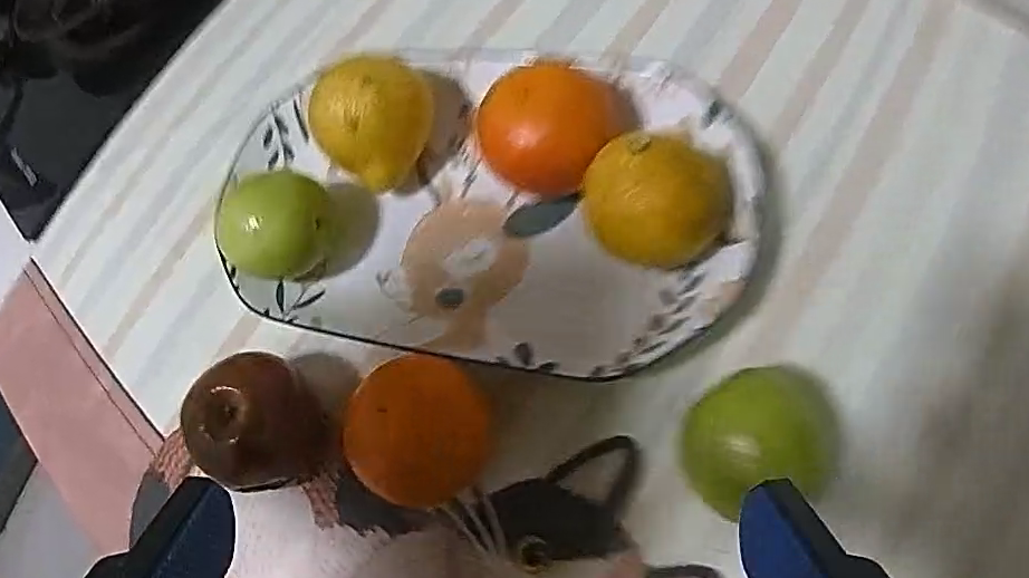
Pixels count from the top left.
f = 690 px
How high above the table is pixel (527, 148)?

49 mm

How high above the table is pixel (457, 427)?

40 mm

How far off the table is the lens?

292 mm

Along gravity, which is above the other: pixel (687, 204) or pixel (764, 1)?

Pixel (687, 204)

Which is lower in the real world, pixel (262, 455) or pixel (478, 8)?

Pixel (478, 8)

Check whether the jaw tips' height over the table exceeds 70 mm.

Yes

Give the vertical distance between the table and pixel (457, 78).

20 mm

